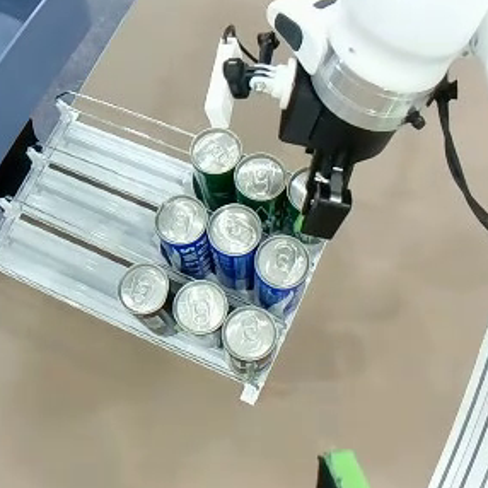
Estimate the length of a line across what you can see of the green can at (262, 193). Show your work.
Actual size: about 4.6 cm
Opposite edges: (236, 193), (284, 193)
Size in pixels = 284 - 236 = 48 px
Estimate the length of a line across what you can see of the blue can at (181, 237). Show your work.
Actual size: about 4.5 cm
Opposite edges: (159, 240), (206, 235)
Size in pixels = sqrt((206 - 159)^2 + (240 - 235)^2) = 47 px
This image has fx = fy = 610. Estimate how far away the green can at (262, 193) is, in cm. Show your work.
Distance = focal length * actual size / size in pixels = 610 * 4.6 / 48 = 58.5 cm
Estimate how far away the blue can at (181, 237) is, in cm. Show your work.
Distance = focal length * actual size / size in pixels = 610 * 4.5 / 47 = 58.4 cm
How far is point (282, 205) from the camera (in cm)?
59.9
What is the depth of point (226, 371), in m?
0.673
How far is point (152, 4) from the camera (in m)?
0.830
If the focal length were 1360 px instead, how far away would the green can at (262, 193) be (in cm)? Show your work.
Distance = focal length * actual size / size in pixels = 1360 * 4.6 / 48 = 130.3 cm
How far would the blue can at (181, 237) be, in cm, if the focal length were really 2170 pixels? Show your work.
Distance = focal length * actual size / size in pixels = 2170 * 4.5 / 47 = 207.8 cm
